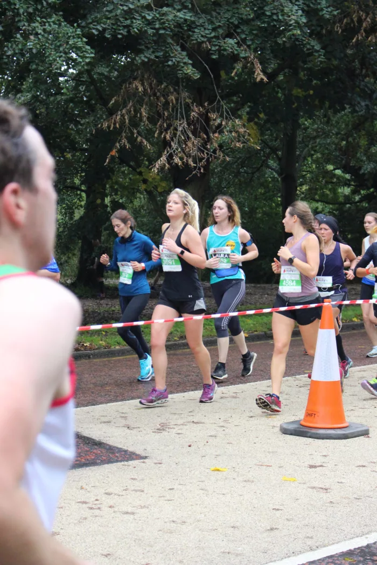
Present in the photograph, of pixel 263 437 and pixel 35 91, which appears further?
pixel 35 91

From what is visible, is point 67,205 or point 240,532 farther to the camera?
point 67,205

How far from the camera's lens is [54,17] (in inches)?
491

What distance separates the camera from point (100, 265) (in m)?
24.8

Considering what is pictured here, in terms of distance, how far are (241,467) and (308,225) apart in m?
2.81

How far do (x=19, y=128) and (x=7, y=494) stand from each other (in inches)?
20.6

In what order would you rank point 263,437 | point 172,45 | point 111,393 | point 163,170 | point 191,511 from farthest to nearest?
1. point 163,170
2. point 172,45
3. point 111,393
4. point 263,437
5. point 191,511

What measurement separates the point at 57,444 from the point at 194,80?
14.6m

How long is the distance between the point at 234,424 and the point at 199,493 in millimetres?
2048

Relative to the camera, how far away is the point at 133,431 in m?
6.68

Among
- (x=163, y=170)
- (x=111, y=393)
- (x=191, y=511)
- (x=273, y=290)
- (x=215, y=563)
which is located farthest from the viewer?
(x=273, y=290)

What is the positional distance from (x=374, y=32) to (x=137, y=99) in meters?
4.90

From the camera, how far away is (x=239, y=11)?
14.0m

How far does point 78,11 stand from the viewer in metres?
14.5

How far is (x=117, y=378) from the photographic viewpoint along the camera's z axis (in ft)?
32.9

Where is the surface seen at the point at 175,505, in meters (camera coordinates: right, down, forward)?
(-0.08, 1.30, 4.70)

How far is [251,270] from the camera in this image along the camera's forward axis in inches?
1253

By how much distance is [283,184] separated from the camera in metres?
24.8

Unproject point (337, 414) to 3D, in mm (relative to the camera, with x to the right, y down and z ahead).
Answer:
(1215, 1071, 6543)

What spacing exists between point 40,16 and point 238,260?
6222 millimetres

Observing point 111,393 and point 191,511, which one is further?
point 111,393

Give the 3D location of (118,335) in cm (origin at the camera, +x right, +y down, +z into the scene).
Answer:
(-125, 94, 1433)

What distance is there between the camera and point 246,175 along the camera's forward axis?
93.9 ft
